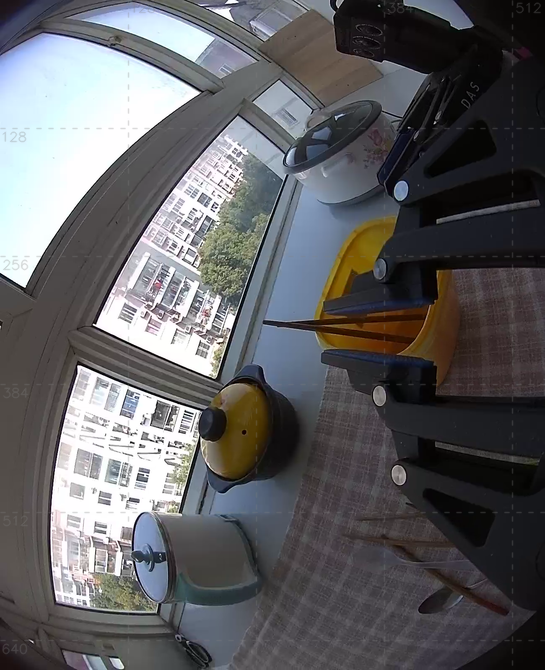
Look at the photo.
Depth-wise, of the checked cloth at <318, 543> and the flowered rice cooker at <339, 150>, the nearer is the checked cloth.
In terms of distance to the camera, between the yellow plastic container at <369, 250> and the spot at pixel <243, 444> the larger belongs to the spot at pixel <243, 444>.
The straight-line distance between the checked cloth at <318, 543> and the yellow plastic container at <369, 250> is 364 mm.
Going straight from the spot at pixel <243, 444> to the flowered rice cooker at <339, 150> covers 485 mm.
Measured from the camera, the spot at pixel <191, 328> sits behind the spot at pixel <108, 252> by 165 mm.
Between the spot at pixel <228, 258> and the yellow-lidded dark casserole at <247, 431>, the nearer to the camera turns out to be the yellow-lidded dark casserole at <247, 431>.
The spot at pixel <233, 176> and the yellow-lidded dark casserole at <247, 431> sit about 665 mm from each other.
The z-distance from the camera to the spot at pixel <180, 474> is 464 mm.
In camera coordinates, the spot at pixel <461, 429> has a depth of 45 mm.
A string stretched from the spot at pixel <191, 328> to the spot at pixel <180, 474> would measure 313 mm.
